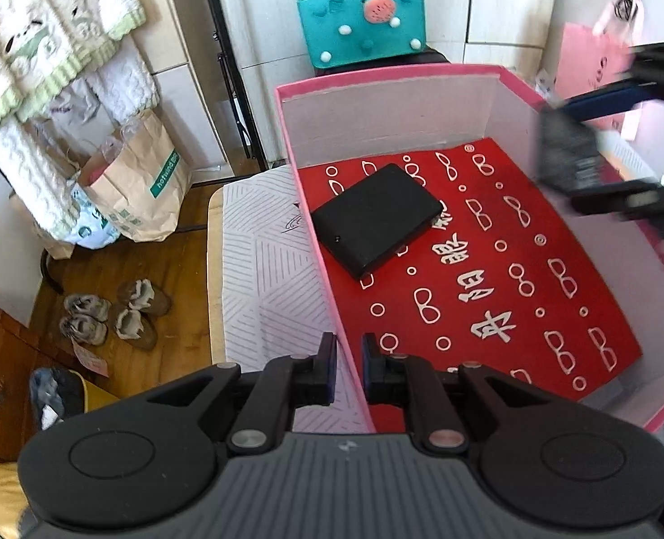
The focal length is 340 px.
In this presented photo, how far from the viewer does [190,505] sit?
0.139ft

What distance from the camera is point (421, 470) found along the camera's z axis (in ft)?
0.167

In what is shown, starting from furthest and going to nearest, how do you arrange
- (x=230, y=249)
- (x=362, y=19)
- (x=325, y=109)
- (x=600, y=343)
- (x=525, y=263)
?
1. (x=362, y=19)
2. (x=230, y=249)
3. (x=325, y=109)
4. (x=525, y=263)
5. (x=600, y=343)

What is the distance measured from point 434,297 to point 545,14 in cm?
122.7

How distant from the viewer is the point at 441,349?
0.205m

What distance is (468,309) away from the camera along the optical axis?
21.5 centimetres

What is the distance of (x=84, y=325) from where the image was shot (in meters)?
0.938

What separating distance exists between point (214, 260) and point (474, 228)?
21.6 centimetres

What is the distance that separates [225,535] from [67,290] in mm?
1547

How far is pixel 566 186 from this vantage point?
0.418 ft

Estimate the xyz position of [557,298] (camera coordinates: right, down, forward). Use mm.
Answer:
(161, 22, 202)

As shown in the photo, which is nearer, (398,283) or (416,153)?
(398,283)

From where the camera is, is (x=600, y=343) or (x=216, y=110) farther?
(x=216, y=110)

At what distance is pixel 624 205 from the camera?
0.354ft

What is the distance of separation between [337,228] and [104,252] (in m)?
1.368

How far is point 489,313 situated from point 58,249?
1360mm

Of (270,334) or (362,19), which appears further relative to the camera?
(362,19)

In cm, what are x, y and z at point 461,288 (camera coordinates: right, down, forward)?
(9.1, 1.4, 22.3)

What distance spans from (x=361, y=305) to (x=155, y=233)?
92.9 centimetres

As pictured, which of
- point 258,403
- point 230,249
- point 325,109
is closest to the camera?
point 258,403

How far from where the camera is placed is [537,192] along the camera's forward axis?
25.0 centimetres

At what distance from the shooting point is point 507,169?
10.69 inches

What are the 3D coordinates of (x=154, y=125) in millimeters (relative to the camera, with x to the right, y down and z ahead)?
(-549, -439, 866)
